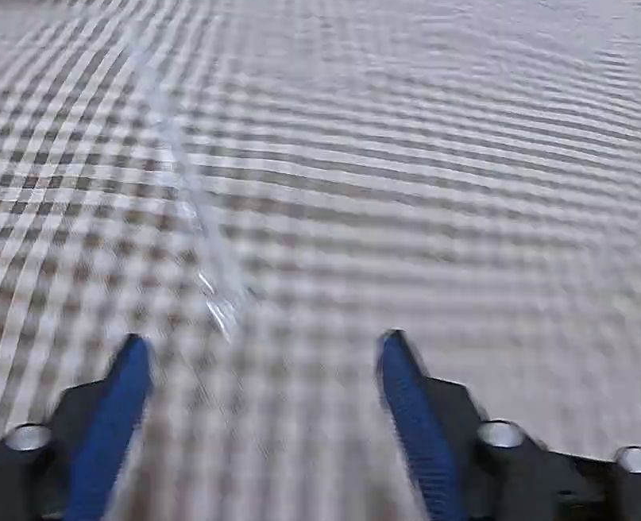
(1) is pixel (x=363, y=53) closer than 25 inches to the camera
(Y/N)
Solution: Y.
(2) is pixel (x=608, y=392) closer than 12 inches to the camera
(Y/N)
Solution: Y.
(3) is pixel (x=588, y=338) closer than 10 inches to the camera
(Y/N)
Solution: Y.
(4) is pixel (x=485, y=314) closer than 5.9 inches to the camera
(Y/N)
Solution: N.
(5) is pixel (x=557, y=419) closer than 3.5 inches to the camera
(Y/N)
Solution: N.
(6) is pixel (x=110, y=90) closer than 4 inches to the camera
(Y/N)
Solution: N.
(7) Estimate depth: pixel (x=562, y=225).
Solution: Its depth is about 9.5 inches.
